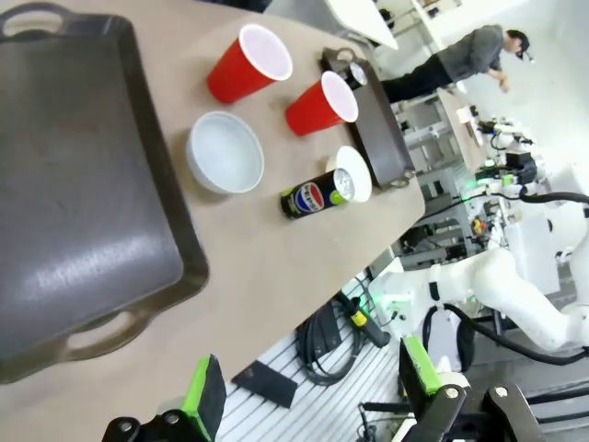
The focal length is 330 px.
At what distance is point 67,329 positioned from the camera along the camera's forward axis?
262mm

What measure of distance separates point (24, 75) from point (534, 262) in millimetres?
2550

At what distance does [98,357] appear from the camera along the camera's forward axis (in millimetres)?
255

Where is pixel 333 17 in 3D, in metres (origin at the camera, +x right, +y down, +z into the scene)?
(0.141, -0.747, 1.026)

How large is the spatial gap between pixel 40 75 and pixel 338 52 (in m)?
0.719

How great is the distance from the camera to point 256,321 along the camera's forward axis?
17.39 inches

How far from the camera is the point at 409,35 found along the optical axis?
11.565 ft

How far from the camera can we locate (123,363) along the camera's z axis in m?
0.298

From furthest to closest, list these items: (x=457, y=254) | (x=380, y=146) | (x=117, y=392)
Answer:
(x=457, y=254), (x=380, y=146), (x=117, y=392)

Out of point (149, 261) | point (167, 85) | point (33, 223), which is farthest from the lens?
point (167, 85)

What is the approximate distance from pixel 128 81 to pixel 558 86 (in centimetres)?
455.1

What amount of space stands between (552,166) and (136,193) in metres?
0.989

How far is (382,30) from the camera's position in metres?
1.390

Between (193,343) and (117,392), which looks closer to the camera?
(117,392)

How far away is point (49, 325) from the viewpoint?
24.9 cm

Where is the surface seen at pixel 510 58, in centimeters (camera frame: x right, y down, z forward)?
(268.1, -208.0, 315.1)

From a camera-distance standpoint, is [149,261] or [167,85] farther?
[167,85]

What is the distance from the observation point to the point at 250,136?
0.453 metres

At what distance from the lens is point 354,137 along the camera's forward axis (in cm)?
76.6

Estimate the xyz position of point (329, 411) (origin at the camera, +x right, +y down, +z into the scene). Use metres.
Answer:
(0.082, 0.435, 0.701)

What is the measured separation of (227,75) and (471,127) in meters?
2.255

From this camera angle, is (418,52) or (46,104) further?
(418,52)

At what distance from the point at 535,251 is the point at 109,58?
8.102ft
